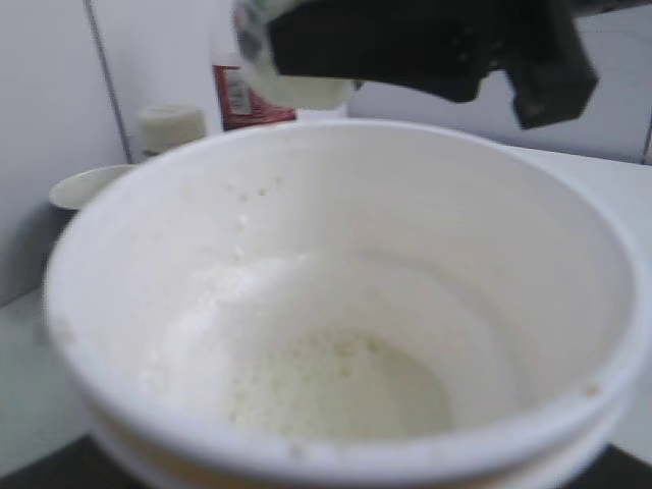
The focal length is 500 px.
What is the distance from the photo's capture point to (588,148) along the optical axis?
0.601m

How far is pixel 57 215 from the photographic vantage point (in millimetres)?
338

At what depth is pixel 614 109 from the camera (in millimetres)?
565

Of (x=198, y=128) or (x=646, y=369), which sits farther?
(x=646, y=369)

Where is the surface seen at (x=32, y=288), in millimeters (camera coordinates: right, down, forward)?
(-233, 49, 400)

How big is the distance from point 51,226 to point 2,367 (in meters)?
0.125

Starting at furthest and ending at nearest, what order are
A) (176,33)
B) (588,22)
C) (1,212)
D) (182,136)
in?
(588,22)
(176,33)
(1,212)
(182,136)

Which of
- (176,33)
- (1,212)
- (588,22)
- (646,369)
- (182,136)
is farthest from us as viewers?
(588,22)

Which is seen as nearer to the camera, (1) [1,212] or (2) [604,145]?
(1) [1,212]

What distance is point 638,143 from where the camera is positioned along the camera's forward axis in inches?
22.29

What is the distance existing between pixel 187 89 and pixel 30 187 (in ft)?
0.595

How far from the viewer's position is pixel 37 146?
0.386m

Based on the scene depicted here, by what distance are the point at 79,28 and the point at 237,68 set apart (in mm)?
136

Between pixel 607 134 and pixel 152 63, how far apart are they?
499 millimetres

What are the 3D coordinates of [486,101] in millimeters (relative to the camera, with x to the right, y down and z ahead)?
(209, -164, 657)

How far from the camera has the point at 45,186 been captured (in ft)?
1.304

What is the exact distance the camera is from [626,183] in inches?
20.38

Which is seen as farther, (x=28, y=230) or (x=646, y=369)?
(x=28, y=230)

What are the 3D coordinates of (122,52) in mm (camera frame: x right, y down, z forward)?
(-174, -150, 433)

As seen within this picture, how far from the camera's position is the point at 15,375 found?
1.026ft

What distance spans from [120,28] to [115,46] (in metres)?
0.016

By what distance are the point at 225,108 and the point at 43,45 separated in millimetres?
140

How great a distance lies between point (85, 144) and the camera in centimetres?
42.1
